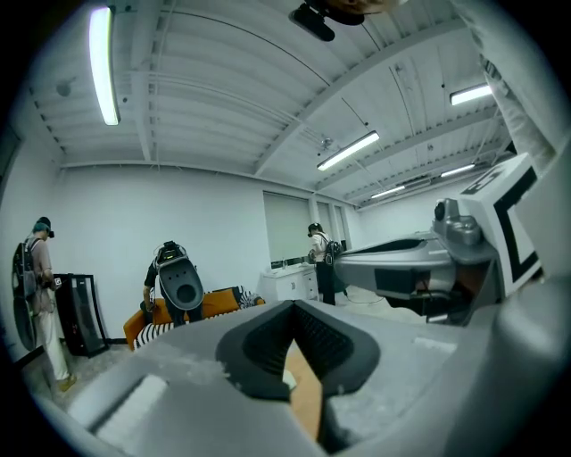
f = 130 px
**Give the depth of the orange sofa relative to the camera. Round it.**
The orange sofa sits about 1.5 metres away.

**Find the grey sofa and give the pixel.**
The camera can't see the grey sofa from here.

